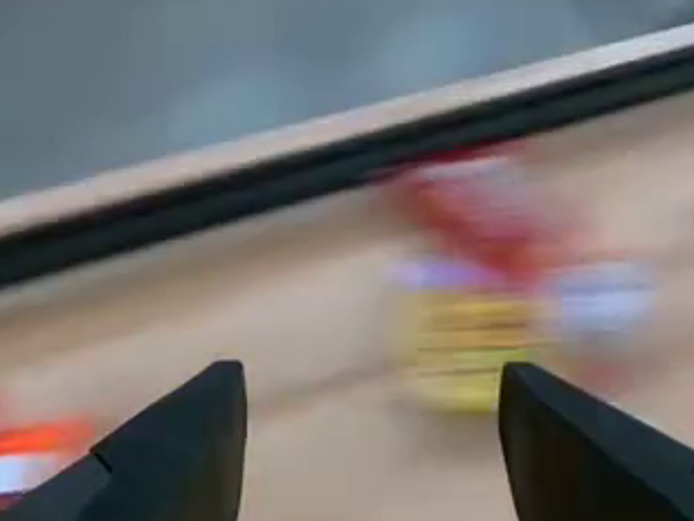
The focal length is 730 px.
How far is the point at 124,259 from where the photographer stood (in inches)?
13.39

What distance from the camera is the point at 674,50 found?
1.398 feet

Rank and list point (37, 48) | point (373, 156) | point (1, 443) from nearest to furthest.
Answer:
point (1, 443) → point (373, 156) → point (37, 48)

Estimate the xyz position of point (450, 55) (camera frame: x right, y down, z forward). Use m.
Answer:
(0.218, -0.438, 1.570)

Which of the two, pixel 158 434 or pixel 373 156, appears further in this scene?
pixel 373 156

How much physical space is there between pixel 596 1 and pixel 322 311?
1.600 metres

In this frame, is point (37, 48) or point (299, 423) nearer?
point (299, 423)

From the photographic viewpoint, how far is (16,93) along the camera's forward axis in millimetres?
1359

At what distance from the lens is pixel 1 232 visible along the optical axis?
12.66 inches

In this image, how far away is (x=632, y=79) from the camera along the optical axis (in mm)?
419

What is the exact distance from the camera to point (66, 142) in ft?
4.380

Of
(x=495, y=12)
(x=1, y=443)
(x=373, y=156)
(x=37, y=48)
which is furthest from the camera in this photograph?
(x=495, y=12)

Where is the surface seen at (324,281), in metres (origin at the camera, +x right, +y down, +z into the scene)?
(-0.011, 0.010, 0.352)

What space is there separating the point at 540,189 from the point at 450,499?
0.170m

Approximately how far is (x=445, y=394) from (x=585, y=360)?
6.9 cm

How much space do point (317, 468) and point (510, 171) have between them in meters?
0.186

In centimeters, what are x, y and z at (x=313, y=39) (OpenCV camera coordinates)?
(-7.2, -46.3, 153.1)

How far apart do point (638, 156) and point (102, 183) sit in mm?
288

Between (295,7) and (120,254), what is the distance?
52.38 inches

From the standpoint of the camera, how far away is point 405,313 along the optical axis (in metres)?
0.352

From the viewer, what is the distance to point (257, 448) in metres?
0.317

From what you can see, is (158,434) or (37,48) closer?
(158,434)

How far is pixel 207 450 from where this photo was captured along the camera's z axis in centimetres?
7.8
